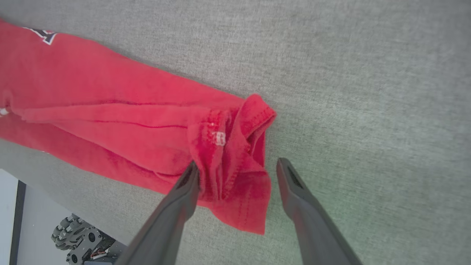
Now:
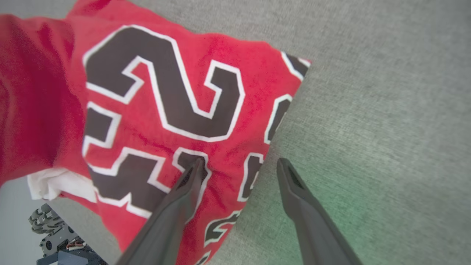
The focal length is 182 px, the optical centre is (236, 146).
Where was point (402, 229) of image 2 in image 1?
[349, 129]
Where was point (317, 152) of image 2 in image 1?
[265, 82]
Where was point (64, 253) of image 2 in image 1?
[89, 262]
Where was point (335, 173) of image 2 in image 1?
[283, 96]
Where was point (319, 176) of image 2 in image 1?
[270, 102]
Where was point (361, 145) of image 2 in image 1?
[298, 66]
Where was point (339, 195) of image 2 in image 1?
[289, 114]
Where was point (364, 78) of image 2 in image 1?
[290, 11]
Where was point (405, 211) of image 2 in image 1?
[348, 112]
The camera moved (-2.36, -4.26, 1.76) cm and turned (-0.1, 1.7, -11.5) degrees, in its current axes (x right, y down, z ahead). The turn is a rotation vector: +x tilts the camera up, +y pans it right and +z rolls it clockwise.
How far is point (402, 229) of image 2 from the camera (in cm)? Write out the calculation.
Same point in image 1: (349, 129)
Lens distortion: too large to triangulate
Depth by eye ≈ 9.5 cm
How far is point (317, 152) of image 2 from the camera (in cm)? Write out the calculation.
Same point in image 1: (265, 82)
Lens distortion: small
With the camera's turn undone = (265, 82) rotated by (0.1, -1.7, 11.5) degrees = (272, 88)
Disparity in y = 88 − 152 = -64 px
Pixels from centre = 88 − 146 = -58 px
Depth = (focal length × move down − pixels from centre × move ahead) / disparity = (182 × (-4.26) − (-58) × 1.76) / (-64) = (-775.32 − (-102.08)) / (-64) = -673.24 / (-64) = 10.5 cm
